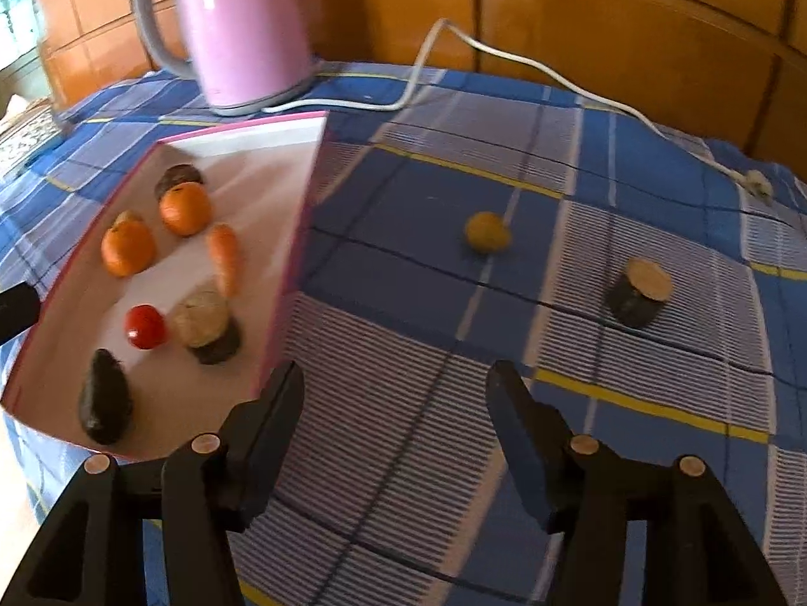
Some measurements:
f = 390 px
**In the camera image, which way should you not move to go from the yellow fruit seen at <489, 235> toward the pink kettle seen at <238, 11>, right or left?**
Right.

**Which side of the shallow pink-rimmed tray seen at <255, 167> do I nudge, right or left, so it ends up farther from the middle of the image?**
Right.

